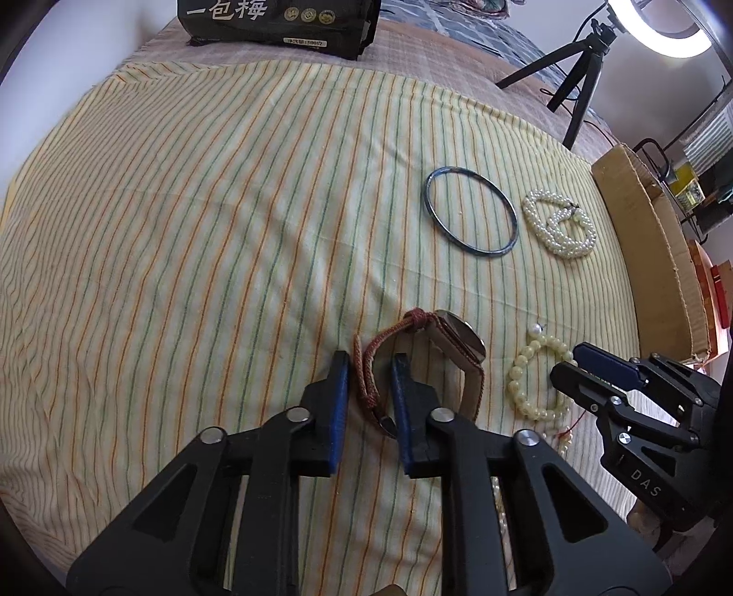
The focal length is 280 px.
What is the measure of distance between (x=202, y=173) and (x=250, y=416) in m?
0.132

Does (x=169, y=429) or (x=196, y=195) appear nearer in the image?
(x=169, y=429)

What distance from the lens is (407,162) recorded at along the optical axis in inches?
6.63

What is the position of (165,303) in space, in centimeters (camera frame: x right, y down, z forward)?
(-9.5, 0.6, 10.7)

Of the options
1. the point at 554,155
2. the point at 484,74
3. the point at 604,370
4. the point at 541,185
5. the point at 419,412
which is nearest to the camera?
the point at 419,412

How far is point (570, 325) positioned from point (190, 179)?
0.845 ft

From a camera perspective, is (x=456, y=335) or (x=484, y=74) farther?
(x=484, y=74)

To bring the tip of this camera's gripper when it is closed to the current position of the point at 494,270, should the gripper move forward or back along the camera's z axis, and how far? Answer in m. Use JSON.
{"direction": "forward", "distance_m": 0.025}

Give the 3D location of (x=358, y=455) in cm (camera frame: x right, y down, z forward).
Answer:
(-0.4, 7.2, 10.8)

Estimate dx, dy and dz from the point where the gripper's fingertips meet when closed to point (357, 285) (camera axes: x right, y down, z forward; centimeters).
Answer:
(-0.5, -3.7, 0.1)

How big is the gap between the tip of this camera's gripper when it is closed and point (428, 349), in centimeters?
3.0

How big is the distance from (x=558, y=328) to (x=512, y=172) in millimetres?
128

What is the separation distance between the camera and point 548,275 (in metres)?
0.165

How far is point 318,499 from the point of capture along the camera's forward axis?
3.83 inches

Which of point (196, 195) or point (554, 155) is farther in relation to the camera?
point (554, 155)

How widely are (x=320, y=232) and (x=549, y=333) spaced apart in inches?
5.87

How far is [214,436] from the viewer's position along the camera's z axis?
0.060 m

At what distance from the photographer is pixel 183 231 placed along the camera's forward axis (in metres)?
0.120

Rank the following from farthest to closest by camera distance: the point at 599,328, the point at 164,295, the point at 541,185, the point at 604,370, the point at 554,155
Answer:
the point at 554,155, the point at 541,185, the point at 599,328, the point at 604,370, the point at 164,295

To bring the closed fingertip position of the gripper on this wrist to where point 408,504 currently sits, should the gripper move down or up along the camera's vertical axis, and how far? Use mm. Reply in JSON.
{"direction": "down", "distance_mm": 66}

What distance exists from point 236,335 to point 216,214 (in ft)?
0.210

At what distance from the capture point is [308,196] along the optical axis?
14.2cm

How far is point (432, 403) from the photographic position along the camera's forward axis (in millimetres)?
85

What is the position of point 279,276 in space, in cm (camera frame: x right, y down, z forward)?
(-4.0, -0.6, 12.5)

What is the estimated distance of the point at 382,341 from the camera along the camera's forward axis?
122mm

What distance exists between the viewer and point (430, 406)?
82 mm
